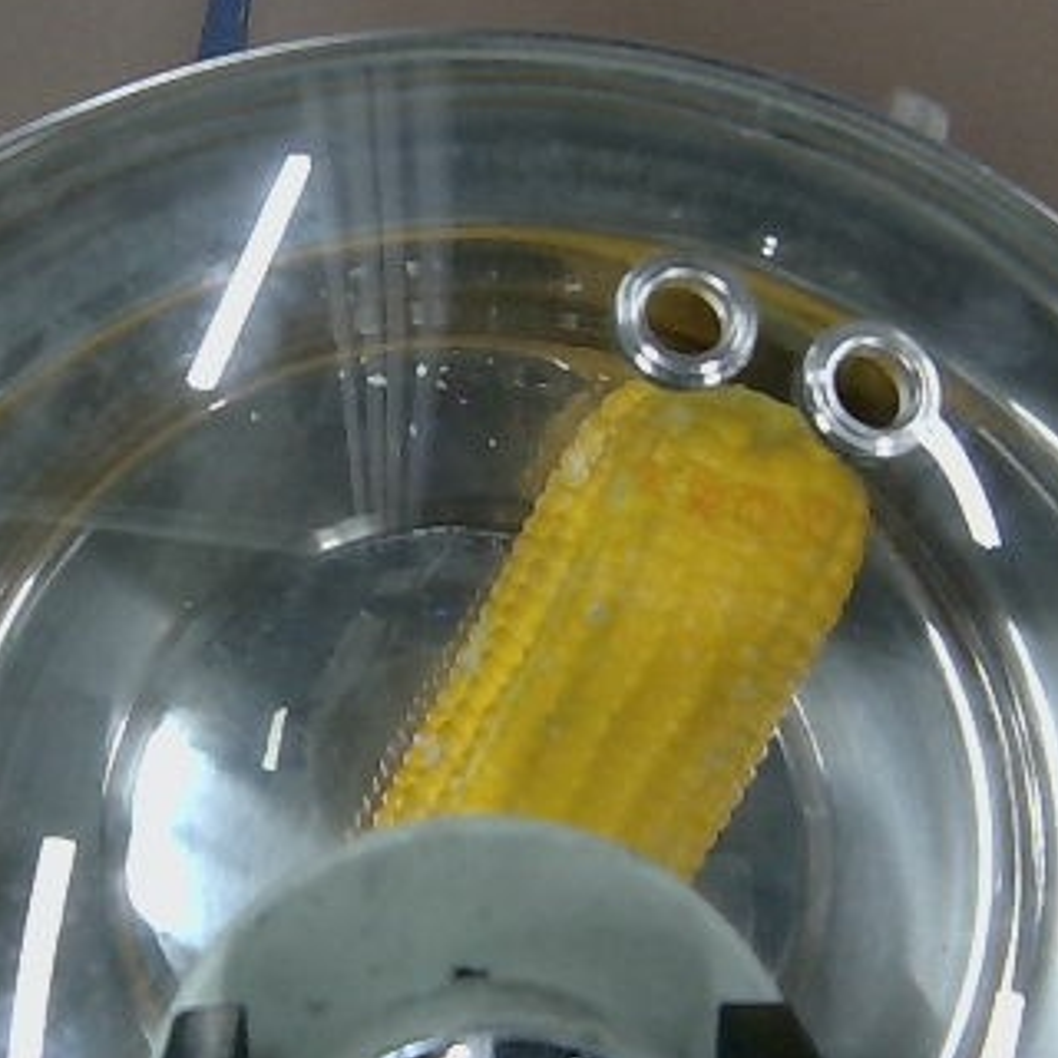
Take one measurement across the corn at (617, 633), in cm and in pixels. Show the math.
Physical size ≈ 4.8 cm
Edge pixels: (501, 569), (779, 723)
Size in pixels = √((779 - 501)² + (723 - 569)²) = 318 px
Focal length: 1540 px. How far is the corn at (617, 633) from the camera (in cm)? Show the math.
Depth = focal length · physical size / size in pixels = 1540 · 4.8 / 318 = 23.2 cm
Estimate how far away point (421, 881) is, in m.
0.160
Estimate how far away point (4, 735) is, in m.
0.272
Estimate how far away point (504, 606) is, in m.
0.240
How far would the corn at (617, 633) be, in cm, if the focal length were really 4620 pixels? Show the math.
Depth = focal length · physical size / size in pixels = 4620 · 4.8 / 318 = 69.7 cm
